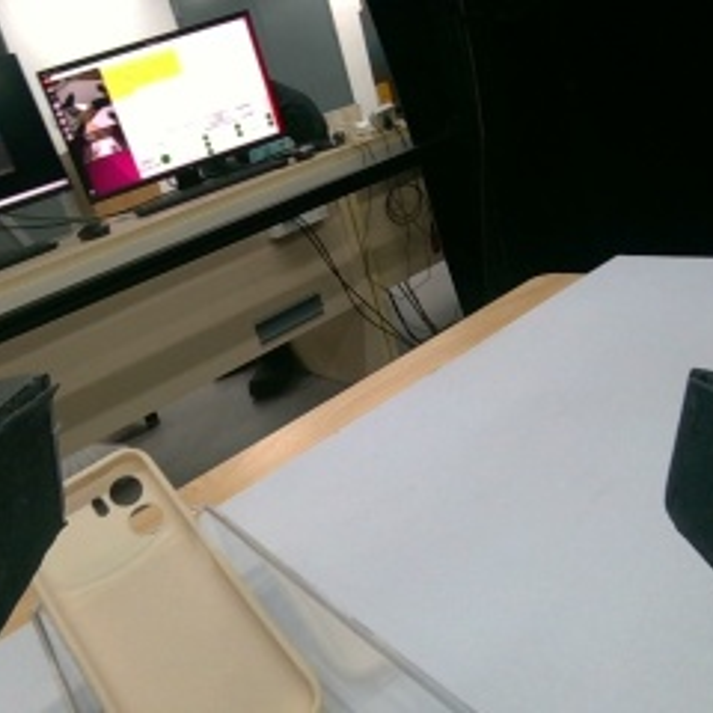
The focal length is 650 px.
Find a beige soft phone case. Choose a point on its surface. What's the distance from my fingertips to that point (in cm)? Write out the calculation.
Where the fingertips would meet: at (352, 392), depth: about 11.2 cm
Beige soft phone case: at (173, 643), depth: about 29.5 cm
Forward = object depth - fingertip depth = 29.5 - 11.2 = 18.3 cm
Right of the fingertips: about -6.5 cm
Down from the fingertips: about 12.6 cm
Total distance = sqrt(forward^2 + right^2 + down^2) = sqrt(18.3^2 + (-6.5)^2 + 12.6^2) = 23.1 cm
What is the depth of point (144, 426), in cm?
233.8
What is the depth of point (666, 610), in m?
0.28
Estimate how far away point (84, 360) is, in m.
1.45
